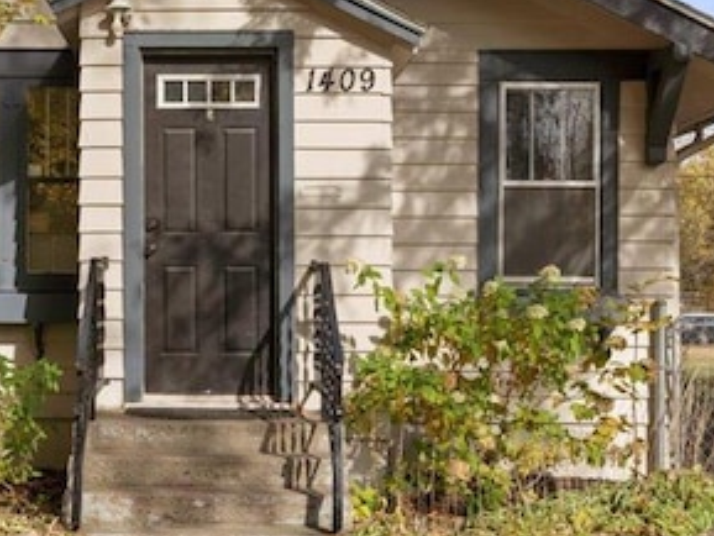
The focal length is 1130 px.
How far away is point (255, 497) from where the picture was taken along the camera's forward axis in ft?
24.7

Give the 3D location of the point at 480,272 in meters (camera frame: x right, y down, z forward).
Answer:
(0.98, 0.04, 9.40)

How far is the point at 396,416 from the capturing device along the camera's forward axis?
7.66 meters

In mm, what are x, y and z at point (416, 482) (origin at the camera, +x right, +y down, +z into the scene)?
(401, 1498, 7975)

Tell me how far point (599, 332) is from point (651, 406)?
113 cm

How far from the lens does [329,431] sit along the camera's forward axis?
25.1ft

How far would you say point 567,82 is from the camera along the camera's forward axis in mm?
9591

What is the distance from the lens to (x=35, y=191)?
29.8ft

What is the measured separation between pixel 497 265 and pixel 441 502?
219cm

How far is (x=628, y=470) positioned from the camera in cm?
924

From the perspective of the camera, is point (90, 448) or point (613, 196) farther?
point (613, 196)

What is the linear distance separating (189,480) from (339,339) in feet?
4.68

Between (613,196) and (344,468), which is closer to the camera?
(344,468)

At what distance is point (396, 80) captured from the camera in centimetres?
944

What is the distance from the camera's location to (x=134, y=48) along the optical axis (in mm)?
8309

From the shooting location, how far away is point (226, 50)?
8.44m

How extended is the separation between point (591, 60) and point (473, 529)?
13.7ft

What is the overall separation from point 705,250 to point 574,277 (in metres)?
45.7

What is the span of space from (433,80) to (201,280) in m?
2.63

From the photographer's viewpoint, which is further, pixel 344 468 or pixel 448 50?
pixel 448 50

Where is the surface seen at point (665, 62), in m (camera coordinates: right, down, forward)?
(2.37, -1.59, 9.30)
